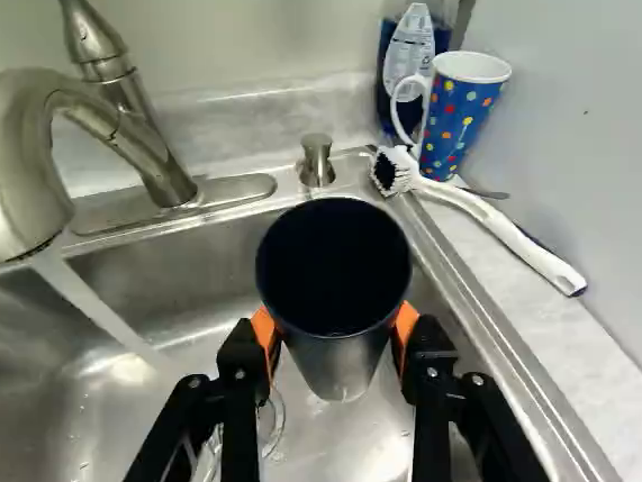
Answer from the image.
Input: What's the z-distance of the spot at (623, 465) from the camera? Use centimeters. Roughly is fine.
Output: about 18 cm
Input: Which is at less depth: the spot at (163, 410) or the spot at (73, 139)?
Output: the spot at (163, 410)
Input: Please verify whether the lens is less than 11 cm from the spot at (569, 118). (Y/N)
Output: N
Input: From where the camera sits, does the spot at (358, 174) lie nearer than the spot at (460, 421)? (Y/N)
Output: N
